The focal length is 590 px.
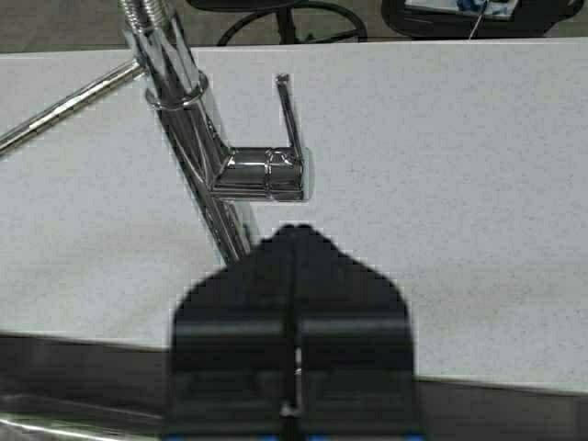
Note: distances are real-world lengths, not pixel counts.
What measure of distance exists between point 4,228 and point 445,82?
54.2 cm

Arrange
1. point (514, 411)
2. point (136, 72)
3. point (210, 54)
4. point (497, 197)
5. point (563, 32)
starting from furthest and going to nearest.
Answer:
1. point (563, 32)
2. point (210, 54)
3. point (497, 197)
4. point (514, 411)
5. point (136, 72)

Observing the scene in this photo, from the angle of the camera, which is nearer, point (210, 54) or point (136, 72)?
point (136, 72)

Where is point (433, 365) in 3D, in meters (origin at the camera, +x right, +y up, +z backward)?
(0.094, -0.131, -0.489)

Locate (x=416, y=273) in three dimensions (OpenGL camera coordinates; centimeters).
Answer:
(9.0, -6.2, -55.0)

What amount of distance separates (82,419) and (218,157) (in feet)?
1.364

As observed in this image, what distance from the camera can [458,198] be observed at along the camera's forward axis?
0.602m

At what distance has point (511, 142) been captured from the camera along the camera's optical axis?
64.4cm

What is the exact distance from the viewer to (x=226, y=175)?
377 mm

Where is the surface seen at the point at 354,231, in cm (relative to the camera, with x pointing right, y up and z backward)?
(3.4, -2.5, -59.1)

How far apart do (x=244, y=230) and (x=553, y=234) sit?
1.026 feet

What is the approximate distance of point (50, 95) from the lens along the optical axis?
80.6 cm

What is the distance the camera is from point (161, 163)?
69.3cm

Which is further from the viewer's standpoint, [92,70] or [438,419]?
[92,70]

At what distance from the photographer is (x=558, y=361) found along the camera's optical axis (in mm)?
478

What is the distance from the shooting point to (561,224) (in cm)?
56.5

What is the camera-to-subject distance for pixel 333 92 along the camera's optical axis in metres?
0.739

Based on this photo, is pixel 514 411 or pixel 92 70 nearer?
pixel 514 411

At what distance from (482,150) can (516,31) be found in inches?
32.32

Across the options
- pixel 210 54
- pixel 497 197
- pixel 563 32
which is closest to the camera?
pixel 497 197

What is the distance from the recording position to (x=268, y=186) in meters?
0.379

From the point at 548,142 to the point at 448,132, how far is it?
0.107m

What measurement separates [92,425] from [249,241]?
0.356m
